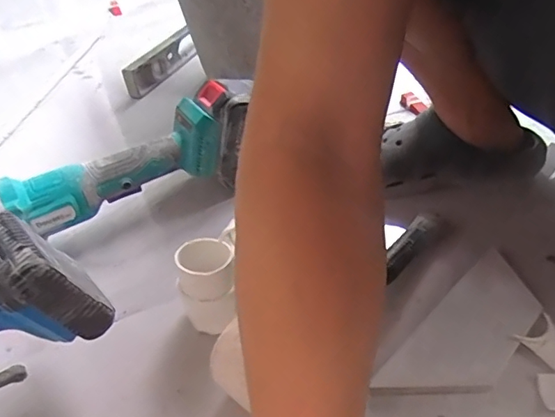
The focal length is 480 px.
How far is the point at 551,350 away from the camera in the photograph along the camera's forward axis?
393 millimetres

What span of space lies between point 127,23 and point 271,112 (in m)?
1.065

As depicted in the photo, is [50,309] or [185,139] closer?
[50,309]

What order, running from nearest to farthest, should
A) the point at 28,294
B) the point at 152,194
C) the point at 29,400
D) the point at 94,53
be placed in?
1. the point at 28,294
2. the point at 29,400
3. the point at 152,194
4. the point at 94,53

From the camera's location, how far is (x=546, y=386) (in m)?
0.379

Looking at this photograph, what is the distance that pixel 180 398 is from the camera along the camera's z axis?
16.01 inches

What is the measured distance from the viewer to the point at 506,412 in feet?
1.210

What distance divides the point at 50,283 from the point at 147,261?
198 millimetres

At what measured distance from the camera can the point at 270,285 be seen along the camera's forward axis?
0.824 feet

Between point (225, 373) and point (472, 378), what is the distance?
7.84 inches

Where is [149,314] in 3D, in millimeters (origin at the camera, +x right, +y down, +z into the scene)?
(-125, 103, 481)

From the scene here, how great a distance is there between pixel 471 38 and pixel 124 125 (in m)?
0.562

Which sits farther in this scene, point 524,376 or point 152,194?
point 152,194

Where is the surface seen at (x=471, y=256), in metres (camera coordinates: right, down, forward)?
(0.199, 0.049, 0.488)

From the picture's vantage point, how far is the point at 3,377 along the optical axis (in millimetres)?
403

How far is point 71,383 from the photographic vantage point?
17.07 inches

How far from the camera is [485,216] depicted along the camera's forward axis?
569 mm

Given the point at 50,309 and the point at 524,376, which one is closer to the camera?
the point at 50,309

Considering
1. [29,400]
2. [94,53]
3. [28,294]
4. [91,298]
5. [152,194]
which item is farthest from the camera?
[94,53]

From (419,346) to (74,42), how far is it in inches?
39.72

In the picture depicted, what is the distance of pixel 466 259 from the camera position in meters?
0.486

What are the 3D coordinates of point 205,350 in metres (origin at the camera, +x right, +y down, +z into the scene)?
(-0.064, 0.127, 0.439)

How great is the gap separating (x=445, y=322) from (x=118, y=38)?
97.9cm
